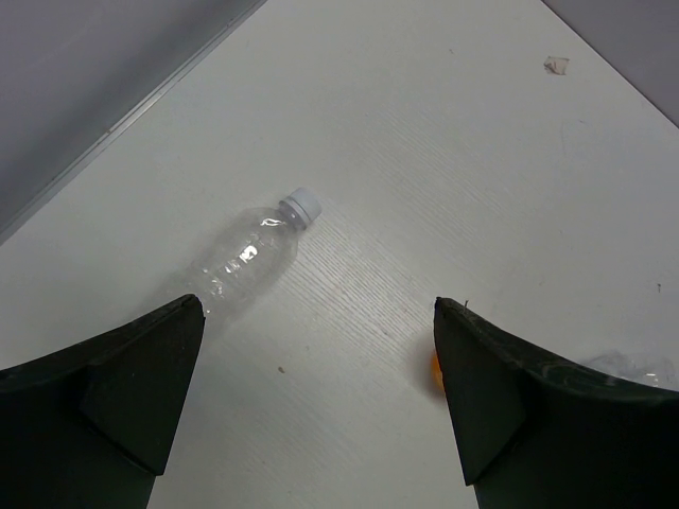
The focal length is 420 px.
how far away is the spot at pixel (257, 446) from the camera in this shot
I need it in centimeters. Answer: 35.9 centimeters
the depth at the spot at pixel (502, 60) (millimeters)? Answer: 445 millimeters
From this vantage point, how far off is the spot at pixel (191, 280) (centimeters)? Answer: 36.8 centimeters
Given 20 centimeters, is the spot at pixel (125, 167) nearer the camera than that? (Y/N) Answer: N
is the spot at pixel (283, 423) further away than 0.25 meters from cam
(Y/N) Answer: Y
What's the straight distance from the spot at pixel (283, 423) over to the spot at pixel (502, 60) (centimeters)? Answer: 43.1 centimeters
